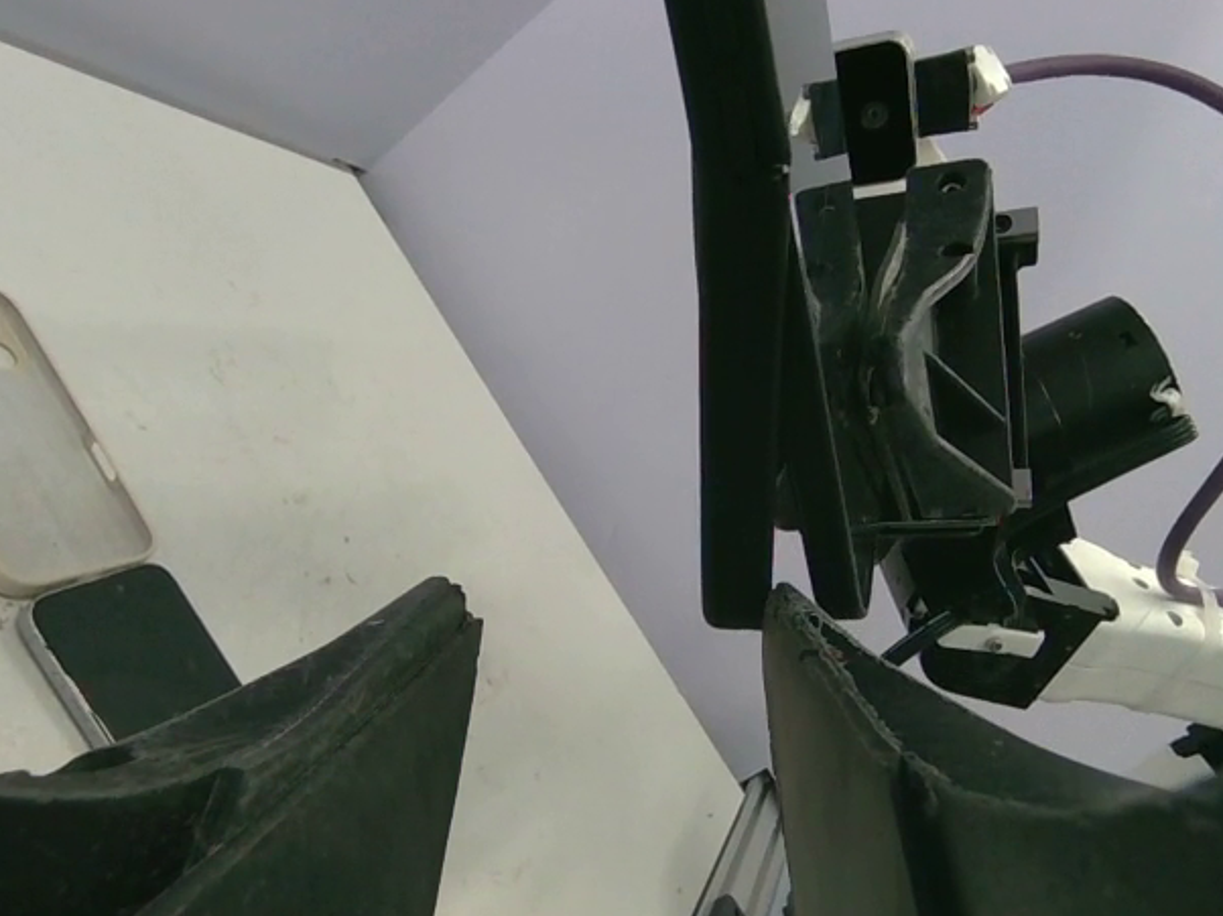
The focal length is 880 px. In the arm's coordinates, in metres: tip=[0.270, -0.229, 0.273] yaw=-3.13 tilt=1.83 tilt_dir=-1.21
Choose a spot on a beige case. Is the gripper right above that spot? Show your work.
Beige case: pixel (15, 466)
Where the gripper would land: (611, 596)
Offset right in the image ≈ -0.108 m
Offset up in the image ≈ 0.208 m
Image right, in the arm's axes = (cos(yaw), sin(yaw)) = (cos(-3.13), sin(-3.13)) = (-1.000, -0.012)
Image up, in the arm's axes = (-sin(yaw), cos(yaw)) = (0.012, -1.000)
Move = offset right · image right + offset up · image up = -0.108 · (-1.000, -0.012) + 0.208 · (0.012, -1.000) = (0.110, -0.207) m
Goal = tip + move = (0.270, -0.229) + (0.110, -0.207) = (0.380, -0.436) m
Length of the move = √(0.110² + (-0.207)²) = 0.234 m
Lined up (within 0.02 m)? 0.234 ≥ 0.02, so no
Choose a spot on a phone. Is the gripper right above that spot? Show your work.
Phone: pixel (116, 636)
Where the gripper would land: (611, 596)
Offset right in the image ≈ -0.030 m
Offset up in the image ≈ 0.168 m, after correcting for the viewing angle (in raw pixels, the point is below the landing spot)
Image right, in the arm's axes = (cos(yaw), sin(yaw)) = (cos(-3.13), sin(-3.13)) = (-1.000, -0.012)
Image up, in the arm's axes = (-sin(yaw), cos(yaw)) = (0.012, -1.000)
Move = offset right · image right + offset up · image up = -0.030 · (-1.000, -0.012) + 0.168 · (0.012, -1.000) = (0.032, -0.168) m
Goal = tip + move = (0.270, -0.229) + (0.032, -0.168) = (0.302, -0.397) m
Length of the move = √(0.032² + (-0.168)²) = 0.171 m
Lined up (within 0.02 m)? 0.171 ≥ 0.02, so no
